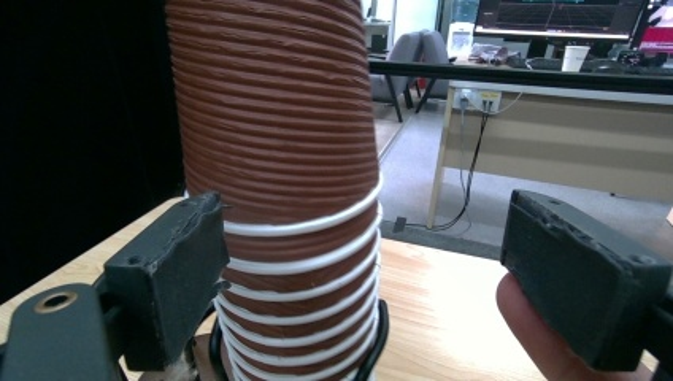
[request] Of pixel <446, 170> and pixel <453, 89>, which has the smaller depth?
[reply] Pixel <453, 89> is the nearer one.
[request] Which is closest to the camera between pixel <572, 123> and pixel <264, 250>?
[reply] Pixel <264, 250>, by the look of it.
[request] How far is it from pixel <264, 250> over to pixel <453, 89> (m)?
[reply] Best guess: 1.39 m.
